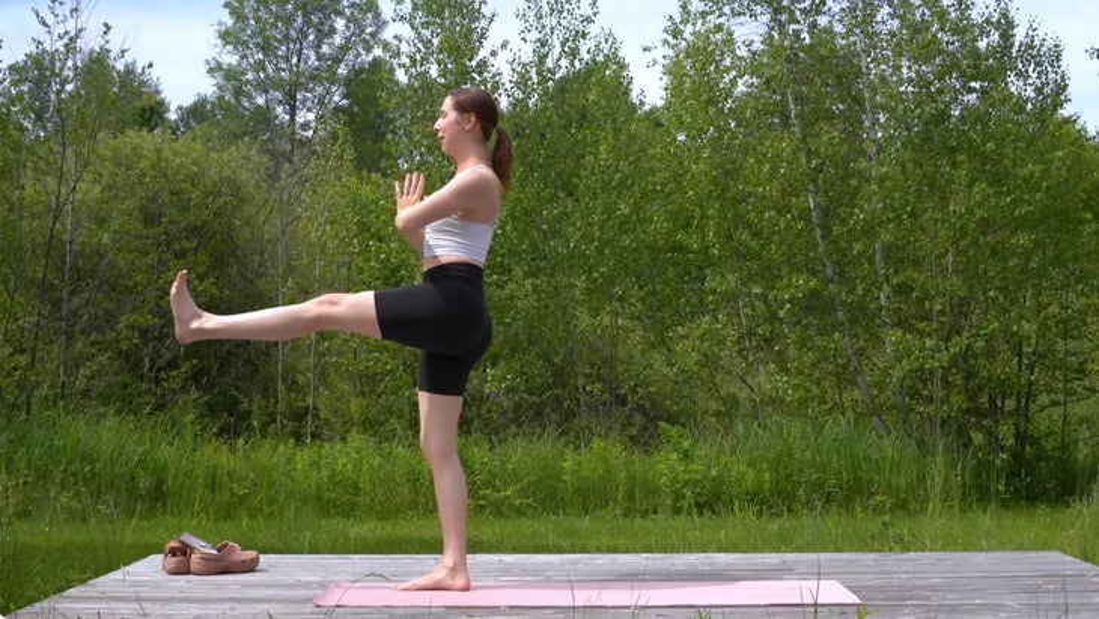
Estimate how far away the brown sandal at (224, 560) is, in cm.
468.8
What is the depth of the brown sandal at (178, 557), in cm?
469.5
